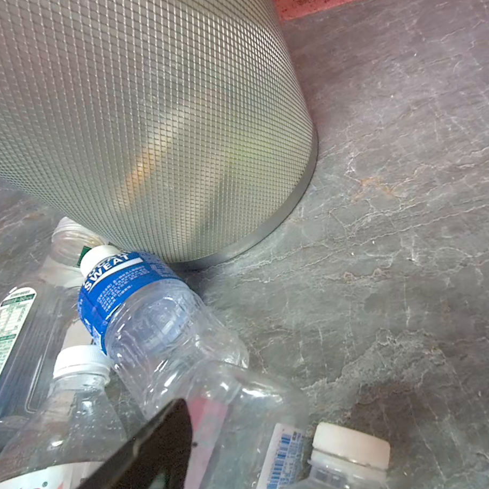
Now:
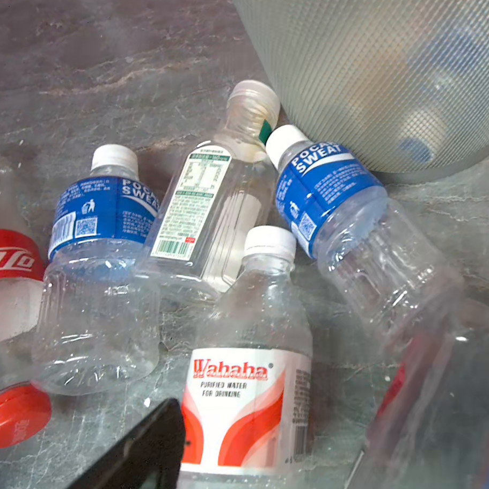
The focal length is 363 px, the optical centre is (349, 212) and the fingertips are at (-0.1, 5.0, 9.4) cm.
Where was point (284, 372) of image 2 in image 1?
[61, 485]
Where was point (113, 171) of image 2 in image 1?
out of view
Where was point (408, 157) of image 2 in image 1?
[211, 240]
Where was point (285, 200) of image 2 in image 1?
[82, 318]
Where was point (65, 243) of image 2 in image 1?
out of view
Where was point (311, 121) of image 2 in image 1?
[120, 235]
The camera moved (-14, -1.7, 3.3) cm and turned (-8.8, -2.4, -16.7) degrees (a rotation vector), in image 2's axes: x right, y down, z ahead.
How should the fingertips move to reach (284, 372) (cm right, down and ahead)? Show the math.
Same point in image 1: (61, 485)
Lens distortion: small
Corrected for the turn = (61, 485) rotated by (8.8, 2.4, 16.7) degrees = (55, 321)
Parallax in x = 55 - 284 = -229 px
Pixels from centre = 55 - 349 = -294 px
Depth = (focal length * move right - pixels from centre * move ahead) / parallax = (363 * (-14) - (-294) * 3.3) / (-229) = (-5082 - (-970.2)) / (-229) = -4111.8 / (-229) = 18.0 cm
Right of the camera ≈ -3.2 cm
Down from the camera ≈ 7.4 cm
From the fingertips = (right, down, depth) - fingertips = (-3.2, 7.4, 18.0) - (-0.1, 5.0, 9.4) = (-3.1, 2.4, 8.6) cm
Between the fingers? no
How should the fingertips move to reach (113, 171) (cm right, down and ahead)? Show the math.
Same point in image 1: out of view, so can't triangulate
Depth ≈ 26.7 cm
Right of the camera ≈ -17.4 cm
Down from the camera ≈ -2.8 cm
From the fingertips = (right, down, depth) - fingertips = (-17.4, -2.8, 26.7) - (-0.1, 5.0, 9.4) = (-17.3, -7.8, 17.3) cm
Between the fingers? no
